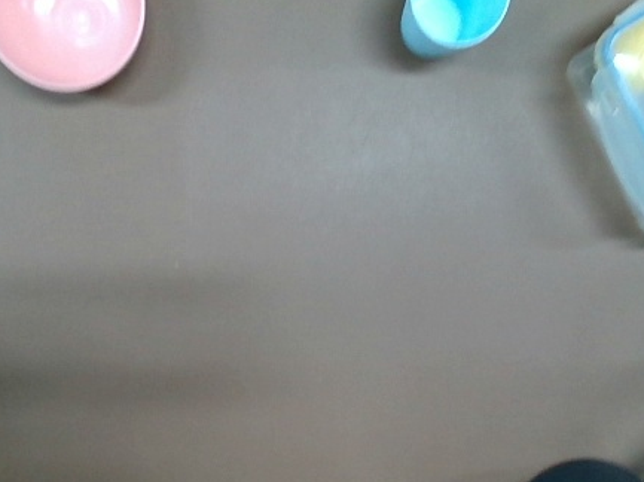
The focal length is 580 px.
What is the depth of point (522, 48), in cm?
51.8
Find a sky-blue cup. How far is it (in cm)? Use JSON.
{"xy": [457, 5], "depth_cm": 50.0}
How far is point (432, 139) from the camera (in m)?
0.533
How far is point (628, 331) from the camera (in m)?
0.576
